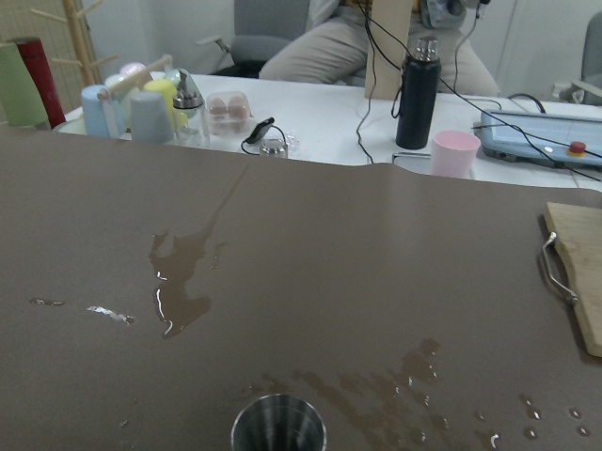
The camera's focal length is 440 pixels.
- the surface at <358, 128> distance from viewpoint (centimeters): 105.4
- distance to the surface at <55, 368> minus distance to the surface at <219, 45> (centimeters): -201.0
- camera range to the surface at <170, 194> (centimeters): 61.7
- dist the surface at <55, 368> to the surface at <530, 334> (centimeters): 43.4
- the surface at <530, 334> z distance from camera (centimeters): 41.4
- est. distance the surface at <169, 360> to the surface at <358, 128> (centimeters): 79.5
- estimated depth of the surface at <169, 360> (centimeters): 39.2
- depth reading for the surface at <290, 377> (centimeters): 37.8
